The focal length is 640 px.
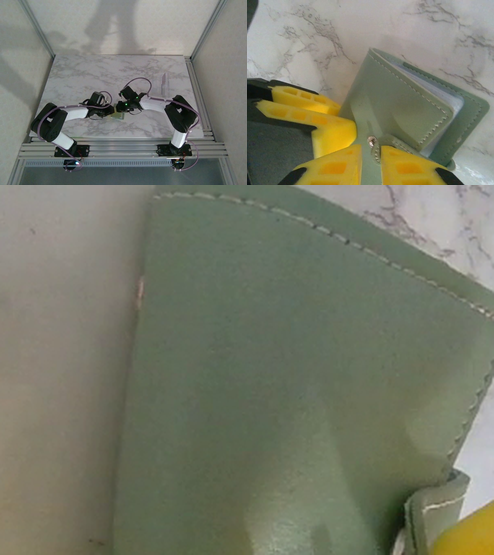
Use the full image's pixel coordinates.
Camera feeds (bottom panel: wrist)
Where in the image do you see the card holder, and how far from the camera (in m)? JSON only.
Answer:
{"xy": [288, 456], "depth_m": 0.085}

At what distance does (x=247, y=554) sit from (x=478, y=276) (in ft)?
0.363

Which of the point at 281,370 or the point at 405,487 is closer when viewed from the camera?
the point at 281,370

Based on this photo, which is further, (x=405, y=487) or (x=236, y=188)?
(x=405, y=487)

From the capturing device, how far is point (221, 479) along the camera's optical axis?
7.9 cm

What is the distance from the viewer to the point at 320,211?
3.12 inches

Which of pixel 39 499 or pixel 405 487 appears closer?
pixel 39 499

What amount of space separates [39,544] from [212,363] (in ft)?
0.119

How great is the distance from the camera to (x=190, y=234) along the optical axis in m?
0.075

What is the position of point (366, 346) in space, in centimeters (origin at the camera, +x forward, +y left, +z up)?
(9.1, -1.6, 0.3)

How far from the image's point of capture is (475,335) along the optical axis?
0.358ft

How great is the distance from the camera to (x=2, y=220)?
73 millimetres

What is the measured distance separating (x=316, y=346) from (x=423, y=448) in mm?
37

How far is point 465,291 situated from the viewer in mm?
103

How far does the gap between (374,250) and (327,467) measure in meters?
0.030

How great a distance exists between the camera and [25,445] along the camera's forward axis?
8.0cm

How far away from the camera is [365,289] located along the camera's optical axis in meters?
0.088

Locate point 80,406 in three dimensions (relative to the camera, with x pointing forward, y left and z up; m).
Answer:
(0.085, 0.023, -0.005)
